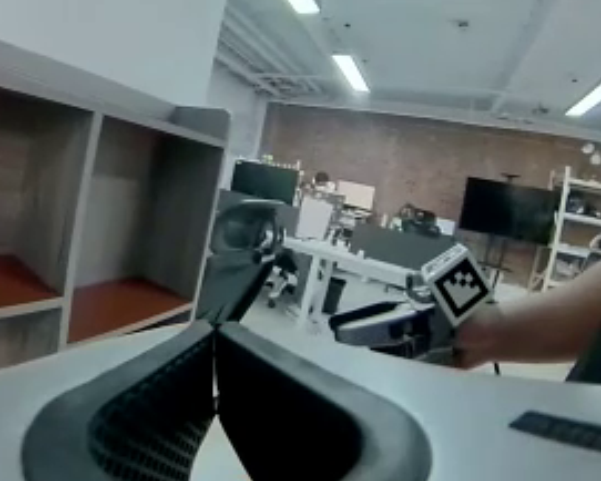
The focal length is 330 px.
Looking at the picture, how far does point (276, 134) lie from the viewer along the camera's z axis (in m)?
4.700

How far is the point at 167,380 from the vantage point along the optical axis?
3.47 inches

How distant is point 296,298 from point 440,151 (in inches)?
111.25

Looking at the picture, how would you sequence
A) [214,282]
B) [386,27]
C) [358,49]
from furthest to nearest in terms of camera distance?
[358,49] → [386,27] → [214,282]

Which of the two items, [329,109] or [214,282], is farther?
[329,109]

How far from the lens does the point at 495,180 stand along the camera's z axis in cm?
446.1

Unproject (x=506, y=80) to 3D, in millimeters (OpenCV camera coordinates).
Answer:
(2568, -1731, 3599)

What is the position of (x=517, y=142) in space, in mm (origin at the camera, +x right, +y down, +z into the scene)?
(3072, -1180, 4371)

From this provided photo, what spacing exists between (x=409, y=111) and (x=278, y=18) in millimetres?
2247

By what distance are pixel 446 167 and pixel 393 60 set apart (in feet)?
5.306

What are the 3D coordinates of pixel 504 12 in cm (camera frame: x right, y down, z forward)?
(183.6, -175.1, 231.2)

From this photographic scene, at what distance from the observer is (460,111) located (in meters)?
4.343

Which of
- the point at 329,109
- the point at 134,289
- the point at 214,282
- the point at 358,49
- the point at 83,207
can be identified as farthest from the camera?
the point at 329,109

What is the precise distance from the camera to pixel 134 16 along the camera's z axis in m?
0.392

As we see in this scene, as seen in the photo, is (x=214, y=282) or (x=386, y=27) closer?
(x=214, y=282)

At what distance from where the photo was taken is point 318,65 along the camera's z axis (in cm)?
392.7

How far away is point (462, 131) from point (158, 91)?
189.45 inches

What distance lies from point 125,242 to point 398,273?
2103mm

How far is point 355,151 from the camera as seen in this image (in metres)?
4.622

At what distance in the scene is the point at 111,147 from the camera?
0.446 meters

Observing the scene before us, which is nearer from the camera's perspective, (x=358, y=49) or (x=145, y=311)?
(x=145, y=311)

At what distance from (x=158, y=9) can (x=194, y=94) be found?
18.3cm

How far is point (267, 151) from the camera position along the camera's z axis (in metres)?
4.744
